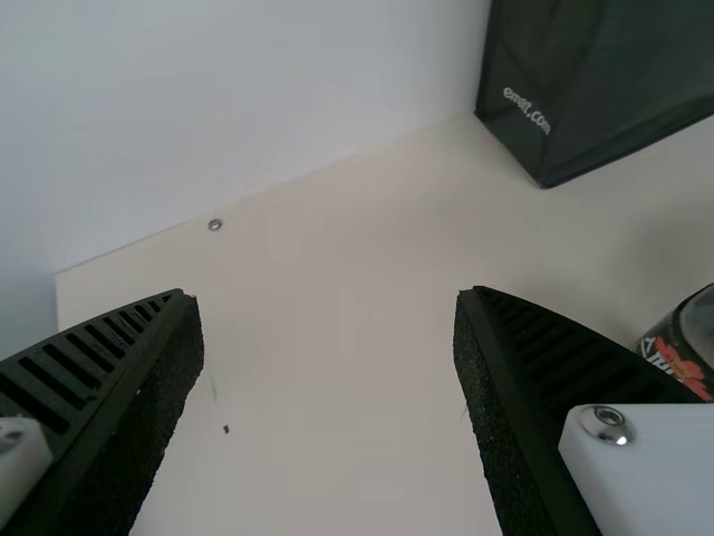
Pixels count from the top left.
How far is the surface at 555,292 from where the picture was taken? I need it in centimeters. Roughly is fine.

38 centimeters

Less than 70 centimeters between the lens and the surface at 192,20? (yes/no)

yes

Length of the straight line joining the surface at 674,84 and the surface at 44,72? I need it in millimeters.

516 millimeters

